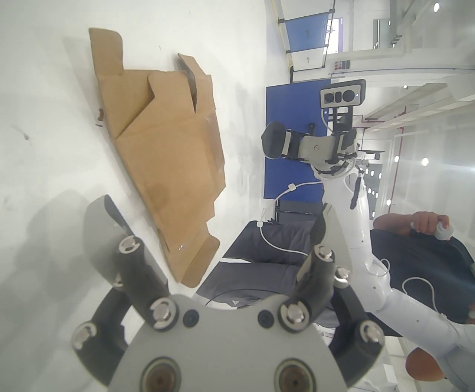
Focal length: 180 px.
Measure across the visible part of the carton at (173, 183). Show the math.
Real span ≈ 21.6 cm
Edge pixels: (152, 70), (192, 287)
Apparent span = √((192 - 152)² + (287 - 70)²) = 221 px
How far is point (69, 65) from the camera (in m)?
0.09
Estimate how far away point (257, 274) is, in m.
0.79
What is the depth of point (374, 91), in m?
5.14
